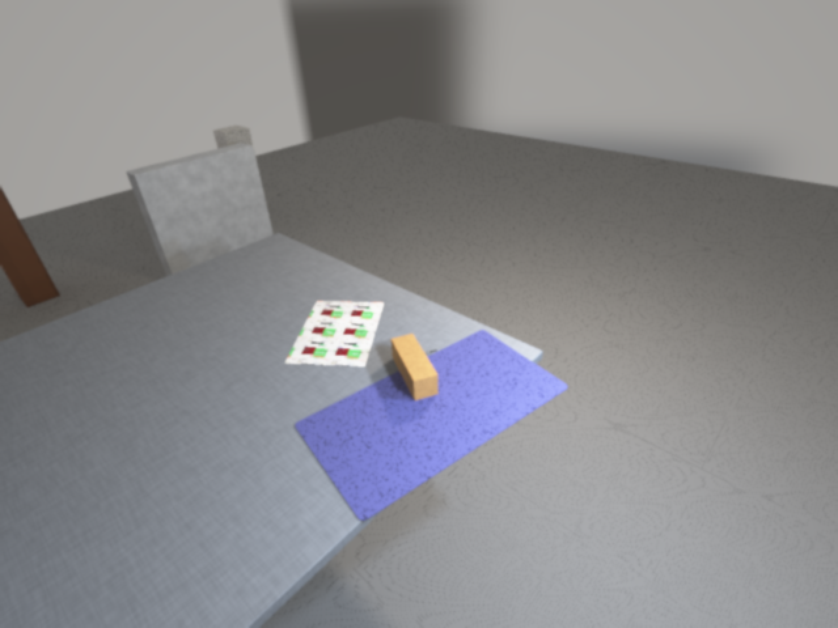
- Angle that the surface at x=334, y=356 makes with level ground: 0 deg
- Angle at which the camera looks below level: 34 deg
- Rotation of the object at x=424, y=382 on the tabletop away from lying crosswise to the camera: 70 deg
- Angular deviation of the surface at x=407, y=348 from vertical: 90 deg
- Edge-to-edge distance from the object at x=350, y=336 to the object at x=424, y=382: 66 millimeters
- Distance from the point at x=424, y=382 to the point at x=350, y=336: 325 millimeters
